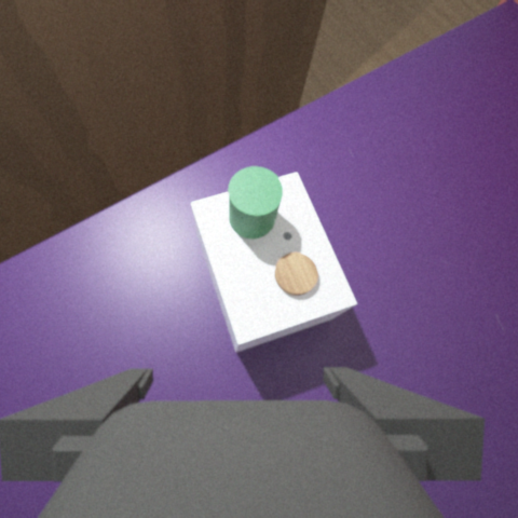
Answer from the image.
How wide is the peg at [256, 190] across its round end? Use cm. 4 cm
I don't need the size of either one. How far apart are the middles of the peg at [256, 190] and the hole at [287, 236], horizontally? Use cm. 3 cm
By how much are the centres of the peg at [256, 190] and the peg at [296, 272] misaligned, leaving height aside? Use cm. 6 cm
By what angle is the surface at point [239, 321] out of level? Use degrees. 1 deg
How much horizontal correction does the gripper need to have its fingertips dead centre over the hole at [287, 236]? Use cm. 12 cm
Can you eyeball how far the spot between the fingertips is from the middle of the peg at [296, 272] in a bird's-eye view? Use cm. 9 cm
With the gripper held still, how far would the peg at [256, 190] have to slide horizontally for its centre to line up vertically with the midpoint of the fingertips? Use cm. 13 cm
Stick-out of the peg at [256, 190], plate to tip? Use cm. 4 cm
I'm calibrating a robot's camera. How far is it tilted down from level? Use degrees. 70 deg
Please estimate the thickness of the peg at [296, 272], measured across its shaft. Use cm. 3 cm
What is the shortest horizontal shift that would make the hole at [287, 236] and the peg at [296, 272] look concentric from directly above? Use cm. 3 cm
